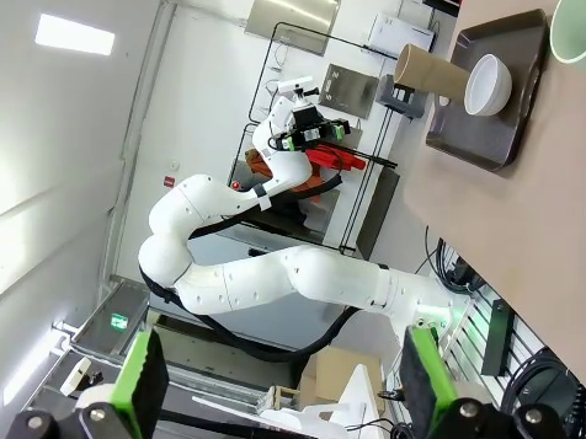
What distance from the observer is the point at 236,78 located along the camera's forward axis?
4.144 metres

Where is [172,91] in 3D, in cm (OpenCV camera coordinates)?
(-117.4, -125.9, 416.0)

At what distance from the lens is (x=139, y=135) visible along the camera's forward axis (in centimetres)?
426.2

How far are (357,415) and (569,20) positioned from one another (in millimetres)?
1091

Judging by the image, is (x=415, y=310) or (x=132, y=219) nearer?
(x=415, y=310)

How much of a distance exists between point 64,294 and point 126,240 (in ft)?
3.924

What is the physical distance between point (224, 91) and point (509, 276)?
395.4 centimetres

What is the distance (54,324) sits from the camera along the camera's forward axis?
3402 millimetres

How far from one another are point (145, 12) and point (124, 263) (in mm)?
2677

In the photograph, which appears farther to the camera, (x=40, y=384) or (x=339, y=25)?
(x=339, y=25)

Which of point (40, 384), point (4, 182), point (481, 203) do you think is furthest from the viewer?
point (40, 384)

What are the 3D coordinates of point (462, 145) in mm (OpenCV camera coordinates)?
(337, -146, 838)

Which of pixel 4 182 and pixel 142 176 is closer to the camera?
pixel 4 182

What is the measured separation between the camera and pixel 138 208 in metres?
4.484

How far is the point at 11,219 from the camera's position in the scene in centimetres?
229.6

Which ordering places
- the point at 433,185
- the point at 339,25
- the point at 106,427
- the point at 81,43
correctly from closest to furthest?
the point at 106,427, the point at 433,185, the point at 81,43, the point at 339,25

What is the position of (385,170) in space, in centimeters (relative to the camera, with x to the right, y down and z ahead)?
(91.0, -48.0, 429.0)

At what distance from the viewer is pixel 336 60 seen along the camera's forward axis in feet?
13.533

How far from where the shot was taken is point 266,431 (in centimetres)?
61.7

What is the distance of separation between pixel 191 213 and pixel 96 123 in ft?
8.525

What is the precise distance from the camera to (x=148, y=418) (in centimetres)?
11.3

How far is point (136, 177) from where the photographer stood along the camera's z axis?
439.3cm

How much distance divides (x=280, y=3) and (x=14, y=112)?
2823 mm
